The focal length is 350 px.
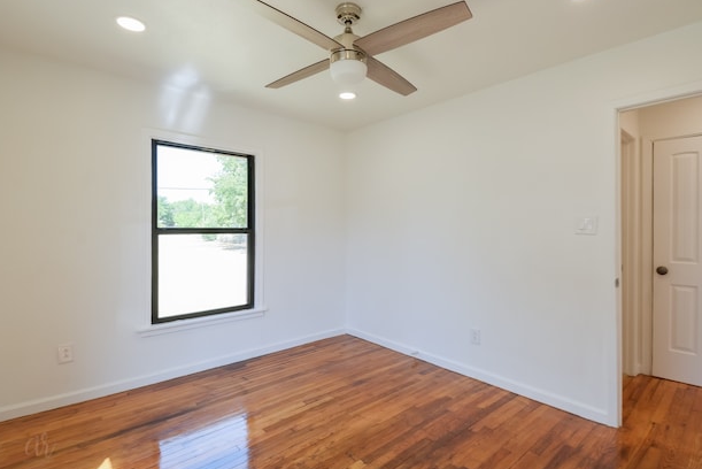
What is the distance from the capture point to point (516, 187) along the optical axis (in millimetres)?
2876

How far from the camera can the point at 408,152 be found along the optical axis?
12.2 feet

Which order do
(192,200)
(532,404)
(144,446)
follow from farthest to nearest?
(192,200) > (532,404) > (144,446)

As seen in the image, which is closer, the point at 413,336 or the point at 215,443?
the point at 215,443

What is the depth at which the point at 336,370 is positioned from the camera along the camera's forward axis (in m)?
3.31

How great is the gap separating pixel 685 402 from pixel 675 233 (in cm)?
136

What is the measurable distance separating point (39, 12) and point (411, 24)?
6.96 ft

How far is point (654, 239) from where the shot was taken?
3147 mm

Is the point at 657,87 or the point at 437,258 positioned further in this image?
the point at 437,258

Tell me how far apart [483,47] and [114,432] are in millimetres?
3513

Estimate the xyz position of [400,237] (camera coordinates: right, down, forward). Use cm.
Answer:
(53, 3, 382)

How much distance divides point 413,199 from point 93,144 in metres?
2.82

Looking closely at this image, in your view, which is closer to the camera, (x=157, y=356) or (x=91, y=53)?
(x=91, y=53)

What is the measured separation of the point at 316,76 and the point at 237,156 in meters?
1.27

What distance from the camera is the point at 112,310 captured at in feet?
9.32

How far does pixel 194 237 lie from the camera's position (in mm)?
3308

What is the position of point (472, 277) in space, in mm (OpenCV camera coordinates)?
(1089, 386, 3163)

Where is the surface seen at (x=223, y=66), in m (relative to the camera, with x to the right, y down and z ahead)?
(-0.96, -1.27, 2.67)

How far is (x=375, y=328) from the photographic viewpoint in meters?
4.12

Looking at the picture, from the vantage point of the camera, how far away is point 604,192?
240 centimetres

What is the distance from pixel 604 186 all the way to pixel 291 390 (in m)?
2.79

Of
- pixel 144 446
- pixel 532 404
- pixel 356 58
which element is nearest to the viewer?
pixel 356 58

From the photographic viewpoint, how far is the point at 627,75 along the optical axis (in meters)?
2.32
